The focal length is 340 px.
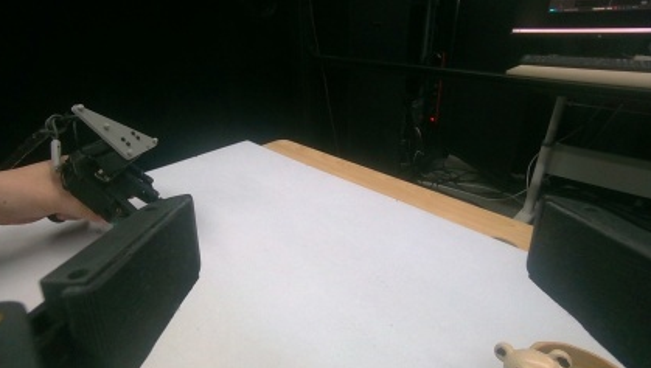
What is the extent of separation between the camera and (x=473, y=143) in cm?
192.6

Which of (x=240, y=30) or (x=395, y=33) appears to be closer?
(x=240, y=30)

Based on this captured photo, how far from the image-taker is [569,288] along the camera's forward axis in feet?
0.256

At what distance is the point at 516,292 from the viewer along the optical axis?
1.141ft

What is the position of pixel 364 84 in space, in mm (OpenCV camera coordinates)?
(172, -441, 1494)

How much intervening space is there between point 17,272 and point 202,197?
9.03 inches

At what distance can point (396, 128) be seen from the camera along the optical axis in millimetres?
1653

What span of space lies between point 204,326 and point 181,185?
12.42 inches

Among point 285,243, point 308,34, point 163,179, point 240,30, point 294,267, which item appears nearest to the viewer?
point 294,267

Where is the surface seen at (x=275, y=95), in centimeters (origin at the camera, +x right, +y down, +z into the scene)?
(-21.0, -37.5, 142.8)

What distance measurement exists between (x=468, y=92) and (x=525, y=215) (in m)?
0.726

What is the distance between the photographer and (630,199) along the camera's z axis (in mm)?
1738

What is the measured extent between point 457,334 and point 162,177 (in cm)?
52.1

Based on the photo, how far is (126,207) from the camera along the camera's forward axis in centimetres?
39.4

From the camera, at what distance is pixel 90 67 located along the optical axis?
93.5 cm

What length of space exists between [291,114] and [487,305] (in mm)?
1299

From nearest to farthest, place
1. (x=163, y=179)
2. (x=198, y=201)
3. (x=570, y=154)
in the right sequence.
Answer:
(x=198, y=201) < (x=163, y=179) < (x=570, y=154)

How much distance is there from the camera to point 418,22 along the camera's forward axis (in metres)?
1.926

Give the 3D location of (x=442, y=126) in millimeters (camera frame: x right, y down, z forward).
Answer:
(734, -363, 2124)

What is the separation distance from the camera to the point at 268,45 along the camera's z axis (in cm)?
133.9

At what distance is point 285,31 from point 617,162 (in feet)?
4.898

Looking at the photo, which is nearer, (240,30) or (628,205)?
(240,30)

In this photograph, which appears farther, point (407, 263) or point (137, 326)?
point (407, 263)
